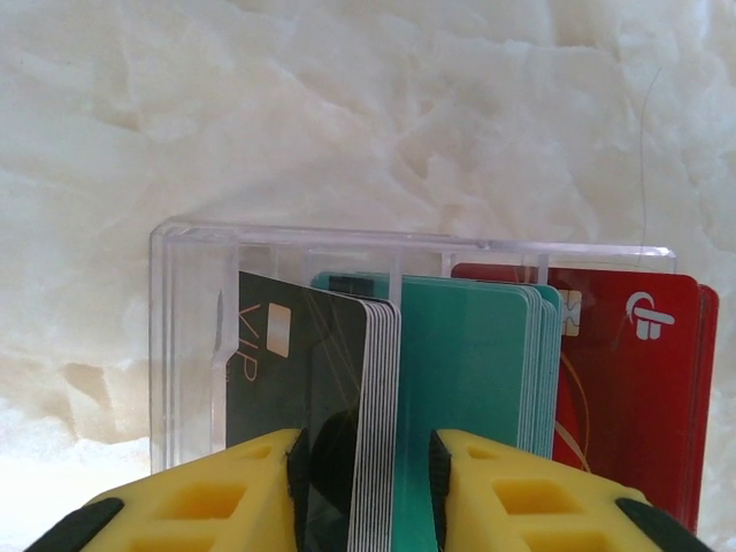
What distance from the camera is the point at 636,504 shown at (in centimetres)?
6.1

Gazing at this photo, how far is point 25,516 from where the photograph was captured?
0.391 feet

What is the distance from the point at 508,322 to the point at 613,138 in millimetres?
132

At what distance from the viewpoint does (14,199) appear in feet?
0.368

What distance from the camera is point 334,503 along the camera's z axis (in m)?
0.083

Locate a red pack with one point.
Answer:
(627,381)

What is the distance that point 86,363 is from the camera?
0.397ft

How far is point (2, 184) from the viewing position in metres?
0.111

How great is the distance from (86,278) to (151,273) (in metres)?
0.016

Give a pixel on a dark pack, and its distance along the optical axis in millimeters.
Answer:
(289,368), 98 millimeters

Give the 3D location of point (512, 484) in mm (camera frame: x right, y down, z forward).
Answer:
(22, 32, 69)

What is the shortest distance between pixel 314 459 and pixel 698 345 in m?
0.092

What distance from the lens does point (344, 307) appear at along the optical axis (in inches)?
3.30

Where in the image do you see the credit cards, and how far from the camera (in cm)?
(472,392), 9.1 cm

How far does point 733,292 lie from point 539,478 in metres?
0.206

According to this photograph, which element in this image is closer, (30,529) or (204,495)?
(204,495)

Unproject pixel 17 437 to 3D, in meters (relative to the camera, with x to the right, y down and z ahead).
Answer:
(-0.092, 0.041, 0.117)

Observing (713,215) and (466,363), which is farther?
(713,215)

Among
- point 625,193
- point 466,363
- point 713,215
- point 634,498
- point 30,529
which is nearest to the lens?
point 634,498

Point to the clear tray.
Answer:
[190,334]

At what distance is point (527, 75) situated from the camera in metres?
0.161
